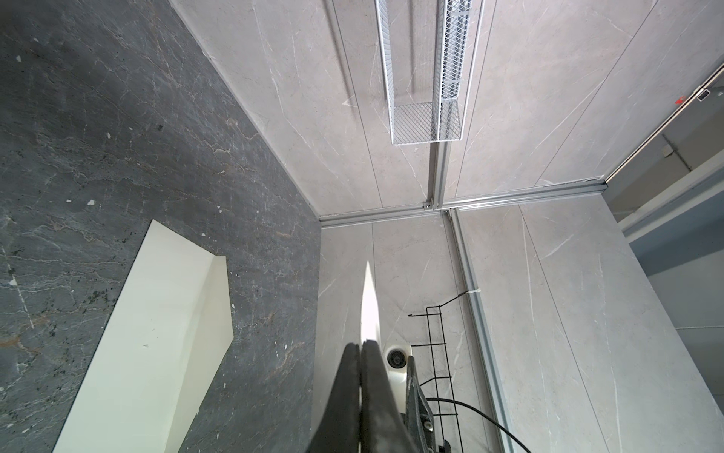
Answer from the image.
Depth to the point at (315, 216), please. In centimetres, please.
84.1cm from the camera.
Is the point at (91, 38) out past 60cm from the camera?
Nope
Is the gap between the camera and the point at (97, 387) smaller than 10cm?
Nope
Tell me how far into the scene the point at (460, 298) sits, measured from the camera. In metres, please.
That's 0.758m.
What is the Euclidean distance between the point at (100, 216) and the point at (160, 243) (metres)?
The distance is about 0.065m.
